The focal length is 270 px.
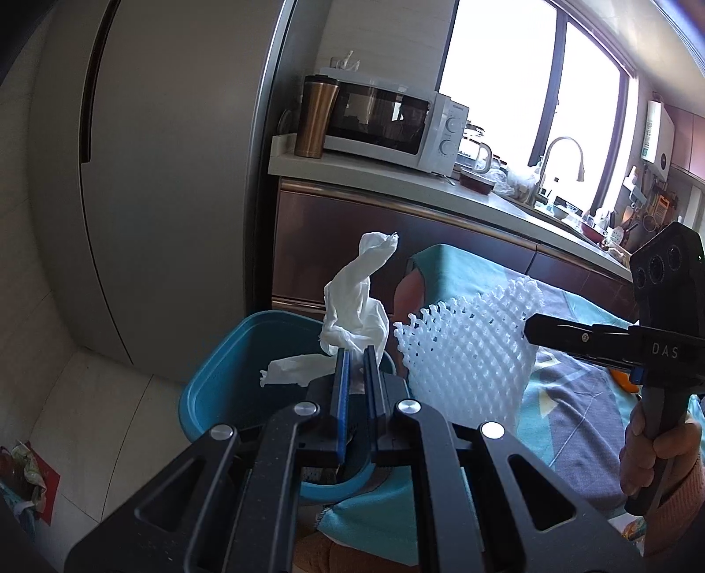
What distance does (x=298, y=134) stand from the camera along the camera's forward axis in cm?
54.8

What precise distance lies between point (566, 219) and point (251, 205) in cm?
151.4

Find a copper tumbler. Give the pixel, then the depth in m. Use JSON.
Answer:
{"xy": [315, 117], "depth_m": 0.522}

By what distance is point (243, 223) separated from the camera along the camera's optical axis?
0.505m

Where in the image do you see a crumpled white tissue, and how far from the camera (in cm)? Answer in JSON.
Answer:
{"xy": [354, 303], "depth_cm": 14.7}

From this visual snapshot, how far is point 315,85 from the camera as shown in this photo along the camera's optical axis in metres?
0.473

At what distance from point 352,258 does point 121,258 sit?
24.62 inches

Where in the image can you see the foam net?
(466, 347)

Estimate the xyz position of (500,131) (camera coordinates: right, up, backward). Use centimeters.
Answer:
(74.1, 78.3, -106.9)

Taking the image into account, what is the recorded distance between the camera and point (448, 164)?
0.729 m

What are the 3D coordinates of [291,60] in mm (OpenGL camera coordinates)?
(-148, 532, -461)

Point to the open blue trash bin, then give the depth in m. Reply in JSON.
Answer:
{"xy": [229, 375], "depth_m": 0.279}

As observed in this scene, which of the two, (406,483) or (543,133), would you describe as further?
(543,133)

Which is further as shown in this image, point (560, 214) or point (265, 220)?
point (560, 214)

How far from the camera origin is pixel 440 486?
4.7cm

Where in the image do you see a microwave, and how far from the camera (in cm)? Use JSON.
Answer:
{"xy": [388, 123], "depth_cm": 64.9}

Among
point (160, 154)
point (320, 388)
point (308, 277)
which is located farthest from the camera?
point (308, 277)

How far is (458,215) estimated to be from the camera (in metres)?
0.617

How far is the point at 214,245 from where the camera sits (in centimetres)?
52.4

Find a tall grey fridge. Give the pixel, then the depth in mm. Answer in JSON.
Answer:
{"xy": [167, 176], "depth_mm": 427}

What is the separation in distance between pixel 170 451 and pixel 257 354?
724mm

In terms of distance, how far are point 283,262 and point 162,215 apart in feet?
1.067

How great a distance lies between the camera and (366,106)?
24.66 inches
